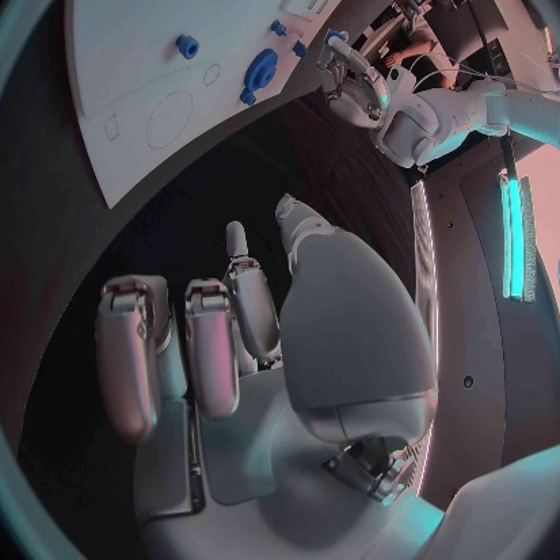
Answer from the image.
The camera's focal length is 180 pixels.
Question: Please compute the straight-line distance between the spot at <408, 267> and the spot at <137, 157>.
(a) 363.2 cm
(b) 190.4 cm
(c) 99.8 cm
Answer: b

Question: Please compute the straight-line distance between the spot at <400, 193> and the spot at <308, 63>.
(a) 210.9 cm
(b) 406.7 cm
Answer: a

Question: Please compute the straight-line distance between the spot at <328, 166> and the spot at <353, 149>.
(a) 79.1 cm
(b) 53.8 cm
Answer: b

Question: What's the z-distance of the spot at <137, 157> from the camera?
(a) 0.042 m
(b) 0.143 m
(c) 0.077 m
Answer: b

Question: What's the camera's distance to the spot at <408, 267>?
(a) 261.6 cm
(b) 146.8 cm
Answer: b

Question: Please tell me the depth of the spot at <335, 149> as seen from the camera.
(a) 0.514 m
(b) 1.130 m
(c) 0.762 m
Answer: b

